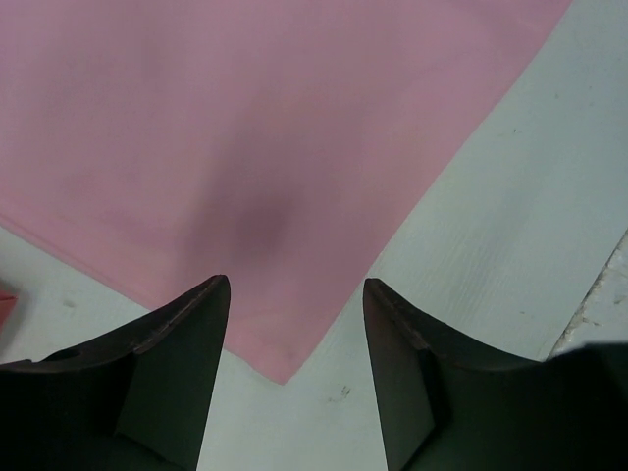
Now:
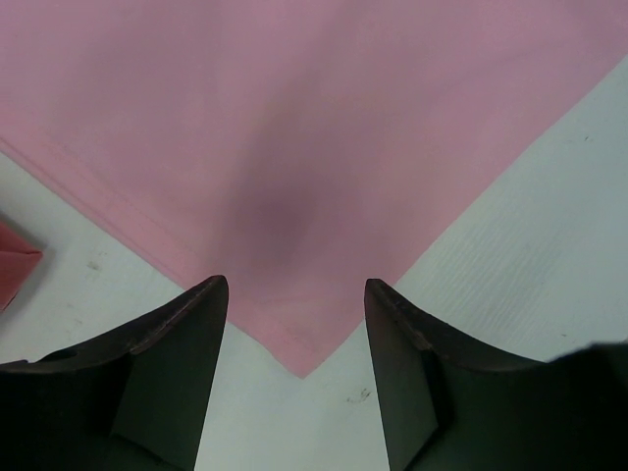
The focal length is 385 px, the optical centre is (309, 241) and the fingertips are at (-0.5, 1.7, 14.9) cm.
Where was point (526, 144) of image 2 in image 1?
[462, 140]
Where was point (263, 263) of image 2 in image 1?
[233, 279]
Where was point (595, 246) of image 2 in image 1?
[537, 228]
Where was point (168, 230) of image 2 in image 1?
[136, 259]
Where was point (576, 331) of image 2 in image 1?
[531, 307]
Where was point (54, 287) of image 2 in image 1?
[33, 327]
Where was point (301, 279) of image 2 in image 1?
[273, 289]
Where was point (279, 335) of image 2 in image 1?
[255, 346]
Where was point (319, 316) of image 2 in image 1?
[293, 323]
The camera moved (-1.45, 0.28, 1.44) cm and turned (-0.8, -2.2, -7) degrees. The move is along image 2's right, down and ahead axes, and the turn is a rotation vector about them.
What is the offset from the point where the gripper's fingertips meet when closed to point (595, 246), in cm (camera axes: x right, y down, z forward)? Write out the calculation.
Match in image 1: (537, 228)
Lens distortion: small
Without the rotation = (537, 228) rotated by (0.8, 2.2, 7) degrees = (558, 252)
Shift in x = 558 − 595 = -37 px
Pixels from centre = 558 − 309 = 249 px
Depth = (focal length × move right − pixels from centre × move ahead) ÷ shift = (385 × (-1.45) − 249 × 1.44) ÷ (-37) = (-558.25 − 358.56) ÷ (-37) = -916.81 ÷ (-37) = 24.8 cm
Right of the camera ≈ 18.7 cm
Down from the camera ≈ 0.3 cm
Offset = (right, down, depth) − fingertips = (18.7, 0.3, 24.8) − (-0.5, 1.7, 14.9) = (19.2, -1.4, 9.9) cm
Between the fingers? no
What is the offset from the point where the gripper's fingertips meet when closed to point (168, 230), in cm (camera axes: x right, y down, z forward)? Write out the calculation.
Match in image 1: (136, 259)
Lens distortion: small
Without the rotation = (136, 259) rotated by (0.8, 2.2, 7) degrees = (153, 233)
Shift in x = 153 − 168 = -15 px
Pixels from centre = 153 − 309 = -156 px
Depth = (focal length × move right − pixels from centre × move ahead) ÷ shift = (385 × (-1.45) − (-156) × 1.44) ÷ (-15) = (-558.25 − (-224.64)) ÷ (-15) = -333.61 ÷ (-15) = 22.2 cm
Right of the camera = (x − centre x) × depth ÷ focal length = (168 − 309) × 22.2 ÷ 385 = -8.1 cm
Down from the camera = (y − centre y) × depth ÷ focal length = (230 − 241) × 22.2 ÷ 385 = -0.6 cm
Offset = (right, down, depth) − fingertips = (-8.1, -0.6, 22.2) − (-0.5, 1.7, 14.9) = (-7.6, -2.3, 7.3) cm
Between the fingers? no
